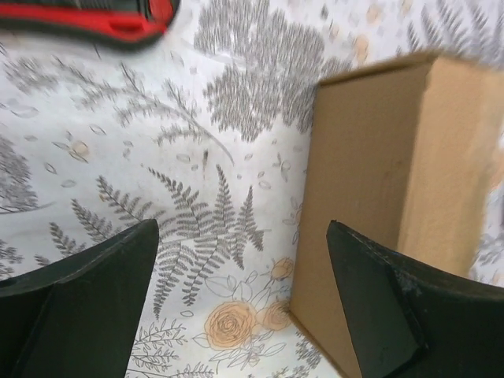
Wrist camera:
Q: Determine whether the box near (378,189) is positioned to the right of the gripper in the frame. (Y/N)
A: Y
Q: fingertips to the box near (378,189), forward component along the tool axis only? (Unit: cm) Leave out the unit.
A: 2
